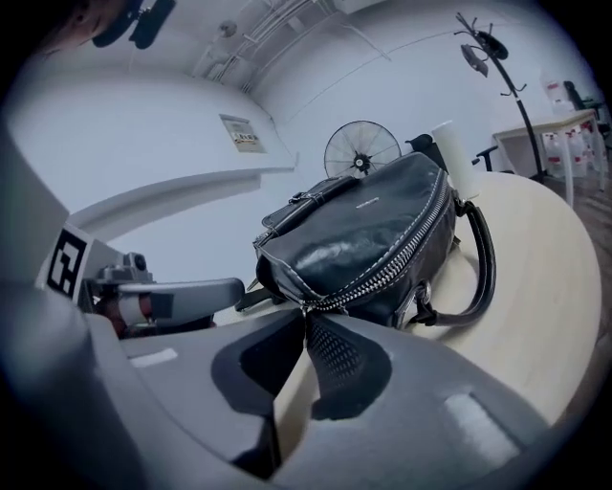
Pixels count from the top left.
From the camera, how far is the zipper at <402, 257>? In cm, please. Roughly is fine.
About 9 cm.

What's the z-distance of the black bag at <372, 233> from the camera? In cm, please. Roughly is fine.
The depth is 8 cm.

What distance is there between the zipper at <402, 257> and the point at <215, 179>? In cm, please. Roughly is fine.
131 cm or so.

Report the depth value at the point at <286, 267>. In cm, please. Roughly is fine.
Around 10 cm.

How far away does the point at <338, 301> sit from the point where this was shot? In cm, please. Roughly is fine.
It's roughly 9 cm from the lens.

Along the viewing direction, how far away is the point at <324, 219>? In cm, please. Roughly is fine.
That's 15 cm.

